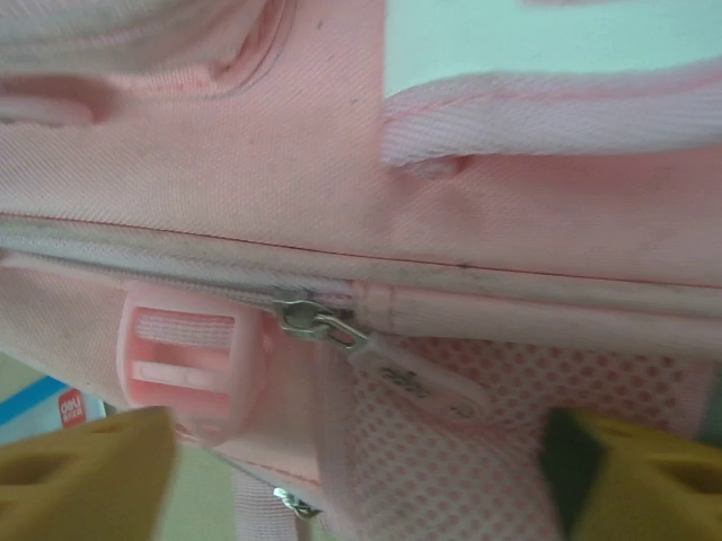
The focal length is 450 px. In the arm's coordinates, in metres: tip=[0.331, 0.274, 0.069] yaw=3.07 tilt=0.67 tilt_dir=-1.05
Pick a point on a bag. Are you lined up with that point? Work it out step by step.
Bag: pixel (369, 333)
Spot straight below the gripper: (369, 422)
Offset right in the picture ≈ 0.003 m
Offset up in the picture ≈ 0.020 m
Picture right, in the arm's axes = (cos(yaw), sin(yaw)) = (cos(3.07), sin(3.07)) = (-0.997, 0.072)
Picture up, in the arm's axes = (-sin(yaw), cos(yaw)) = (-0.072, -0.997)
Move = offset right × picture right + offset up × picture up = 0.003 × (-0.997, 0.072) + 0.020 × (-0.072, -0.997) = (-0.004, -0.020) m
New position = tip + move = (0.331, 0.274) + (-0.004, -0.020) = (0.327, 0.254) m
Length of the move = √((-0.004)² + (-0.020)²) = 0.02040 m
Lined up (within 0.02 m)? 0.02040 ≥ 0.02, so no
